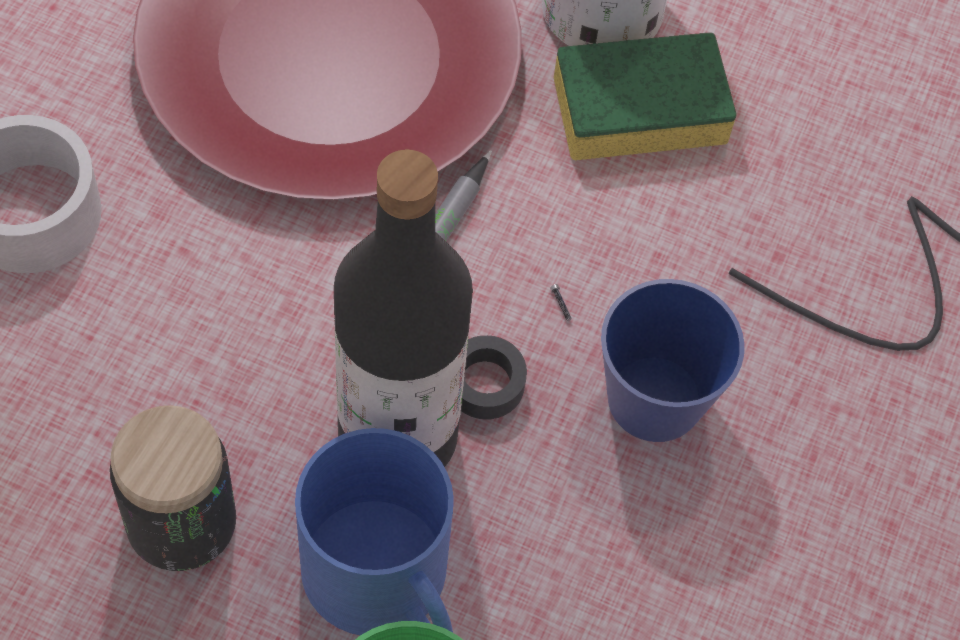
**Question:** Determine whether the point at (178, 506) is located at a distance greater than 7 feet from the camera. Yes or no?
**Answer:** No.

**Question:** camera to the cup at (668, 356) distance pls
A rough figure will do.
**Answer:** 4 feet.

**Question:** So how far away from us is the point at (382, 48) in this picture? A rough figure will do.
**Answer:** 4 feet.

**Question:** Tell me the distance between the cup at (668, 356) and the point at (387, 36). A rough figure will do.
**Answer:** 1 foot.

